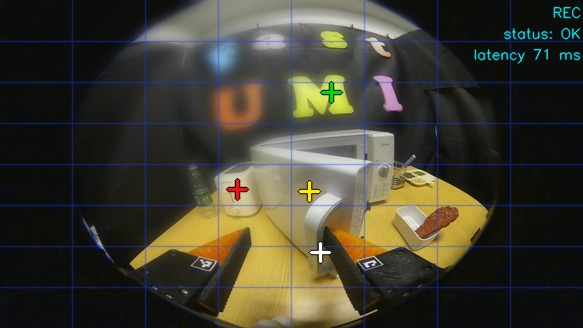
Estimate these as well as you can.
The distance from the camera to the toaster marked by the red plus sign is 0.395 m.
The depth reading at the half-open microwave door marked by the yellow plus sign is 0.170 m.
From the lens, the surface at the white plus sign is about 0.130 m away.
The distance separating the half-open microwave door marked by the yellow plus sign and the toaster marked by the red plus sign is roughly 0.289 m.
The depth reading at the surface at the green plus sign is 0.686 m.
